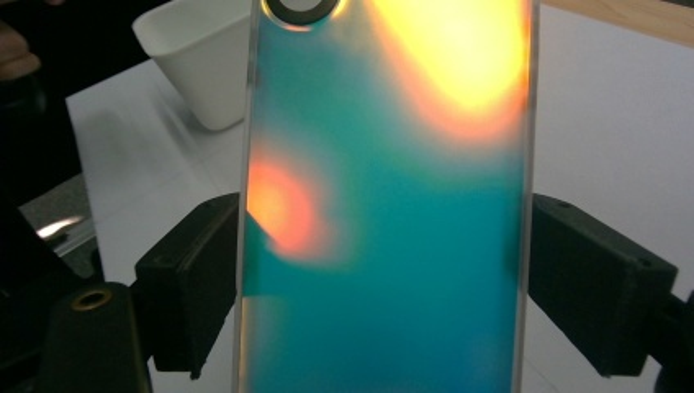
Q1. Does point [234, 102] lie farther from the camera than point [135, 251]? Format: JSON
A1. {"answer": true}

Q2. From the camera's viewpoint, is point [319, 362] closer in than point [555, 18]? Format: JSON
A2. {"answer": true}

Q3. If I drew a straight line from point [319, 362] to point [555, 18], how long would it be in centimeters? Format: JSON
A3. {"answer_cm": 42.7}

